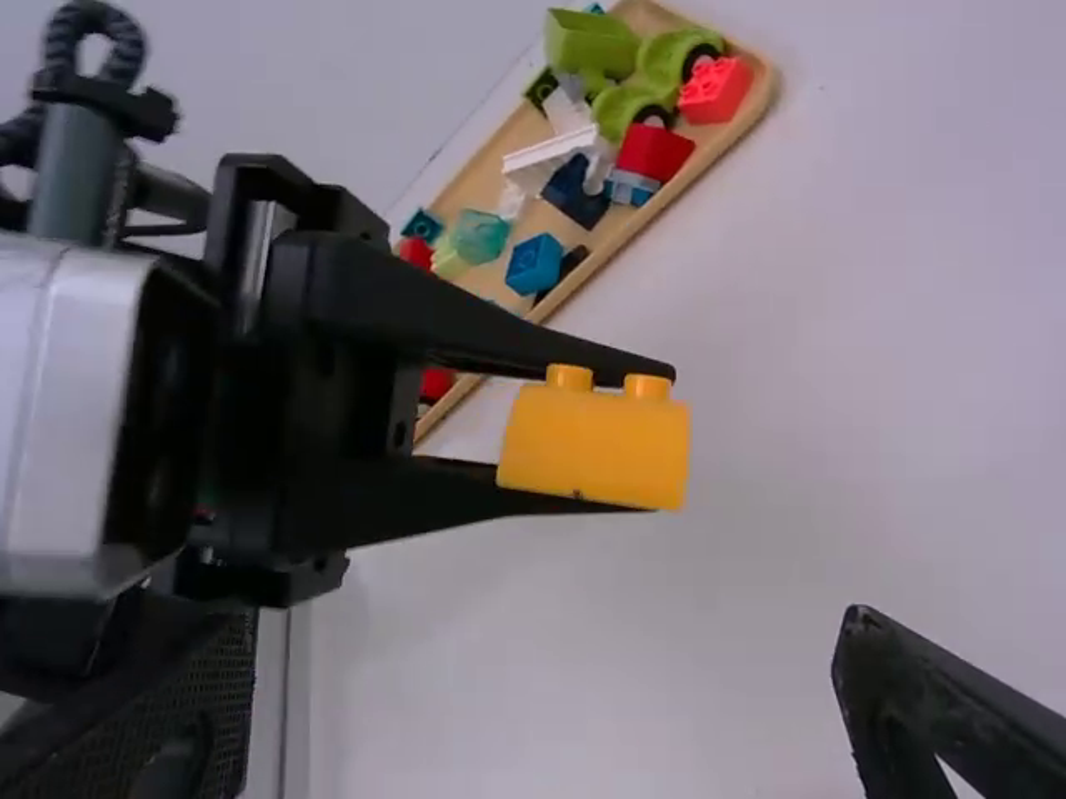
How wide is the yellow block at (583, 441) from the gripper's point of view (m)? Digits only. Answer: 0.021
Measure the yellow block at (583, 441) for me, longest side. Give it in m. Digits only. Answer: 0.035
